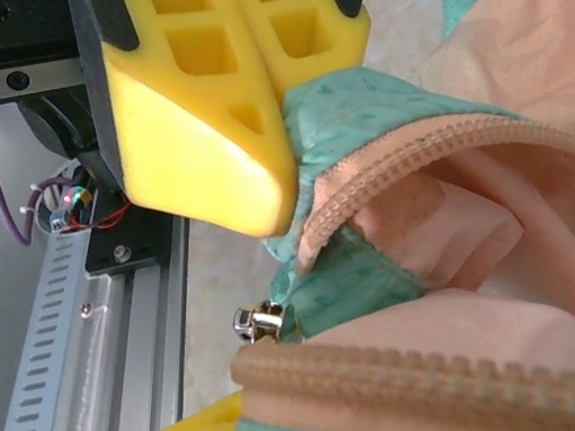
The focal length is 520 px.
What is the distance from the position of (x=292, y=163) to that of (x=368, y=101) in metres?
0.01

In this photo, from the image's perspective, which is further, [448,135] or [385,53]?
[385,53]

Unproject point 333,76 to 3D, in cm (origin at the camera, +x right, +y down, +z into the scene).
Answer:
(0.8, -2.3, 8.6)

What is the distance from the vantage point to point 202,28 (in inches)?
3.47

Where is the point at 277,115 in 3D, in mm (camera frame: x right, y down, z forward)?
(-2, -16, 85)

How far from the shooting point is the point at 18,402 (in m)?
0.35

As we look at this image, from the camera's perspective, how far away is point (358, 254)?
0.09 m

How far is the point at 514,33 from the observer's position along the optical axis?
1.329 ft

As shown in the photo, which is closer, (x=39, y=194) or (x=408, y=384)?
(x=408, y=384)

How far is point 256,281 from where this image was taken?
0.36 meters

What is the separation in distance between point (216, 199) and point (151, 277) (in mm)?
315

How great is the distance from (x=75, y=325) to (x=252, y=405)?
1.178 ft

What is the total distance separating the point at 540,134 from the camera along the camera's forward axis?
77 millimetres

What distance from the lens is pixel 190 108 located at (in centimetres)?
8.1

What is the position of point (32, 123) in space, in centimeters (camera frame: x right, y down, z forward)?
(-17.8, -6.4, 35.4)

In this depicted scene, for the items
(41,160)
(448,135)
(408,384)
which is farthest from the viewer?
(41,160)

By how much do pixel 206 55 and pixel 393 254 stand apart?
4.8 cm

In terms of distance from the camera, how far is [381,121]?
7.6 centimetres

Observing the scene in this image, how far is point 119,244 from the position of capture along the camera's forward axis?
15.93 inches

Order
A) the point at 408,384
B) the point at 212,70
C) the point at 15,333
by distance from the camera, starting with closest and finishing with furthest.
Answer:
the point at 408,384
the point at 212,70
the point at 15,333

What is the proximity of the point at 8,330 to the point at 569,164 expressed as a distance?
41.8cm

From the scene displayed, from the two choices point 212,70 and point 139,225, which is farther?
point 139,225

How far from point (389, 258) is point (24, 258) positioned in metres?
0.43
